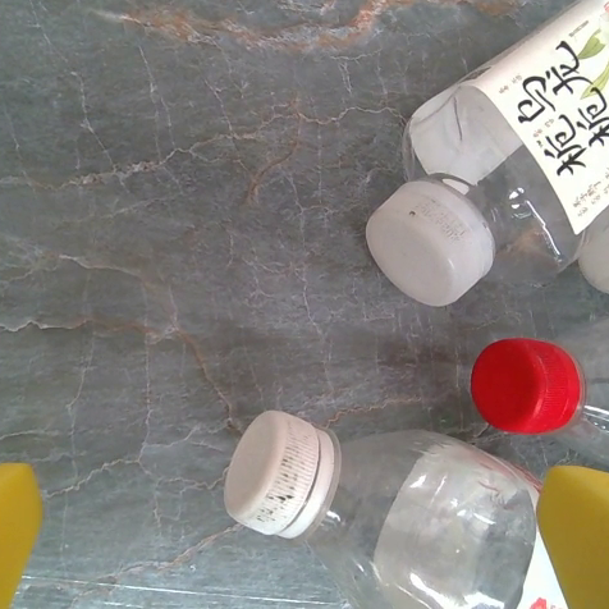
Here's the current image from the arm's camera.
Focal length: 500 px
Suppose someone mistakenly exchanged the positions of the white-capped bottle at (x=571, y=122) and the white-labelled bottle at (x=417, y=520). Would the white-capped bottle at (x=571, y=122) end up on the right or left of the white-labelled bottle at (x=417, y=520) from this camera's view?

Left.

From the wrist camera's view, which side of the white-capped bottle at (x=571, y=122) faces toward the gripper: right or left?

Left.

